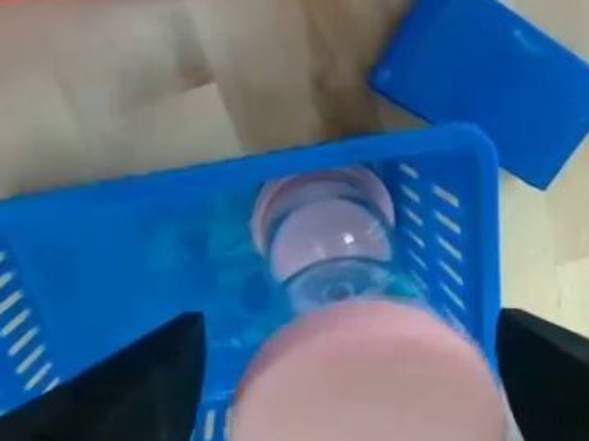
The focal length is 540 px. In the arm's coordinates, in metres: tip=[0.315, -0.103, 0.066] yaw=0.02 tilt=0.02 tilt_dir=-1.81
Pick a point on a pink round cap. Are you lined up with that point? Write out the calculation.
Pink round cap: pixel (365, 425)
Going straight down, the gripper lands at: (363, 338)
Offset right in the image ≈ -0.002 m
Offset up in the image ≈ 0.000 m
Image right, in the arm's axes = (cos(yaw), sin(yaw)) = (cos(0.02), sin(0.02)) = (1.000, 0.020)
Image up, in the arm's axes = (-sin(yaw), cos(yaw)) = (-0.020, 1.000)
Move = offset right * image right + offset up * image up = -0.002 * (1.000, 0.020) + 0.000 * (-0.020, 1.000) = (-0.002, 0.000) m
Goal = tip + move = (0.315, -0.103) + (-0.002, 0.000) = (0.313, -0.103) m
Length of the move = sqrt((-0.002)^2 + 0.000^2) = 0.002 m
Lined up (within 0.02 m)? 0.002 < 0.02, so yes
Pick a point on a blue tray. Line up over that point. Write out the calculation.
Blue tray: pixel (38, 253)
Going straight down, the gripper lands at: (363, 338)
Offset right in the image ≈ -0.101 m
Offset up in the image ≈ -0.009 m (as if seen from straight overhead; perspective puts the point's pixel above the landing spot)
Image right, in the arm's axes = (cos(yaw), sin(yaw)) = (cos(0.02), sin(0.02)) = (1.000, 0.020)
Image up, in the arm's axes = (-sin(yaw), cos(yaw)) = (-0.020, 1.000)
Move = offset right * image right + offset up * image up = -0.101 * (1.000, 0.020) + (-0.009) * (-0.020, 1.000) = (-0.101, -0.011) m
Goal = tip + move = (0.315, -0.103) + (-0.101, -0.011) = (0.214, -0.114) m
Length of the move = sqrt((-0.101)^2 + (-0.011)^2) = 0.102 m
Lined up before moving (within 0.02 m)? 0.102 >= 0.02, so no
